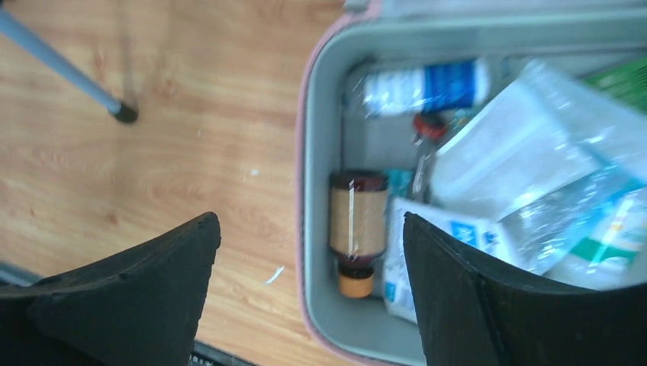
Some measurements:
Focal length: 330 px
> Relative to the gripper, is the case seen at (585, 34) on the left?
No.
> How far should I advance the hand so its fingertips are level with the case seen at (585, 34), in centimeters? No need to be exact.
The case seen at (585, 34) is 11 cm ahead.
